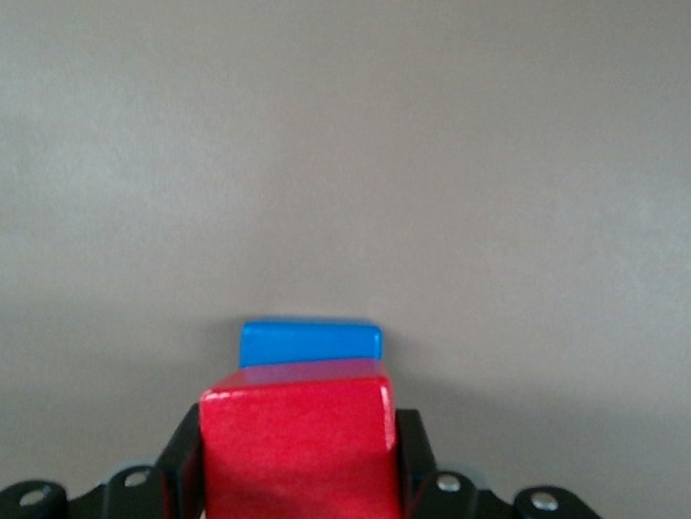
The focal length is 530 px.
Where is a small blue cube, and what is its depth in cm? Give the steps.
Location: (310, 340)
Edge pixels: (240, 344), (382, 335)
Span in pixels = sqrt((382 - 240)**2 + (344 - 335)**2) = 142 px
True span ~ 5.1 cm
Depth = focal length * true span / span in pixels = 530 * 5.1 / 142 = 19.0 cm
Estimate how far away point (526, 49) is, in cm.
24.2
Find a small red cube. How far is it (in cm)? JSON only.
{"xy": [298, 468], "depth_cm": 14.0}
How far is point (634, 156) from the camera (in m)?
0.241
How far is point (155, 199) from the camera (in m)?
0.232
